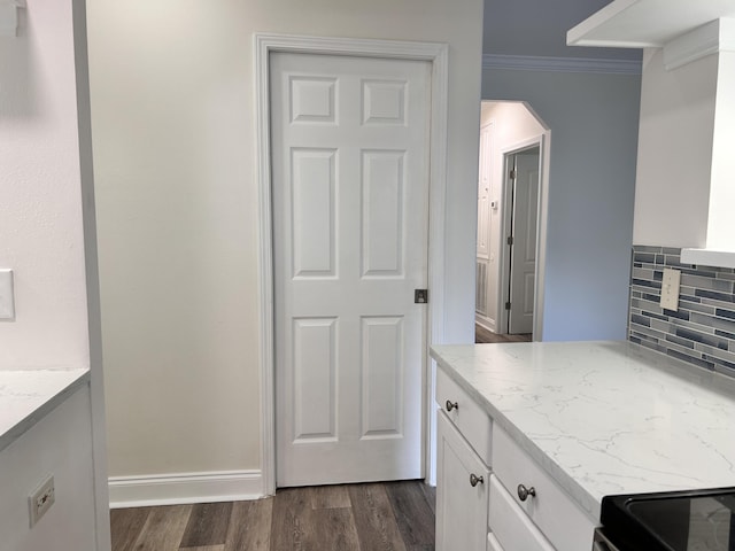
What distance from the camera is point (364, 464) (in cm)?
248

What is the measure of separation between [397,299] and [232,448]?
105cm

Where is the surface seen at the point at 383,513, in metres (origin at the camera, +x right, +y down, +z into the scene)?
(0.07, 1.07, 2.24)

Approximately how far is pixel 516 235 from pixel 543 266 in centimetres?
141

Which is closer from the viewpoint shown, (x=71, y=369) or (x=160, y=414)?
(x=71, y=369)

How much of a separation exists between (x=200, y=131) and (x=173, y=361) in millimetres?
1031

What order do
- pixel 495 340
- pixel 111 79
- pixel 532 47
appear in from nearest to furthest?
pixel 111 79, pixel 532 47, pixel 495 340

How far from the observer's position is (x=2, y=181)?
46.5 inches

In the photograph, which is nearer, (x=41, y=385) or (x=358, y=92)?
(x=41, y=385)

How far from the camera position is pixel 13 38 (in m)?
1.15

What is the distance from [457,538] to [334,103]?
1.80 meters

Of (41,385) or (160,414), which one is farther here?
(160,414)

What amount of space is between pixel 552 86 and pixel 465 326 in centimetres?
263

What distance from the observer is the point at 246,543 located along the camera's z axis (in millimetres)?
2029

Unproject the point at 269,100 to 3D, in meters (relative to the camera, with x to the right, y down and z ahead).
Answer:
(-0.43, -0.77, 2.21)

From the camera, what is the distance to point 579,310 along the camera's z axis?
4.38 metres

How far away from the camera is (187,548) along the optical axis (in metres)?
2.00

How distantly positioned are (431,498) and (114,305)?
1695 millimetres

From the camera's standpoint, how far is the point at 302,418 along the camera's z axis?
2414 millimetres

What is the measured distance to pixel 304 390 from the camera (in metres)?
2.40

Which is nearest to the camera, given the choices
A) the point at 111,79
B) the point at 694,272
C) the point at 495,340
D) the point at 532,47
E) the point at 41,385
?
the point at 41,385

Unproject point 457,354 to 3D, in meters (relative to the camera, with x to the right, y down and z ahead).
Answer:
(0.27, 0.24, 1.52)

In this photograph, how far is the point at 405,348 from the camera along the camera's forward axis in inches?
96.7
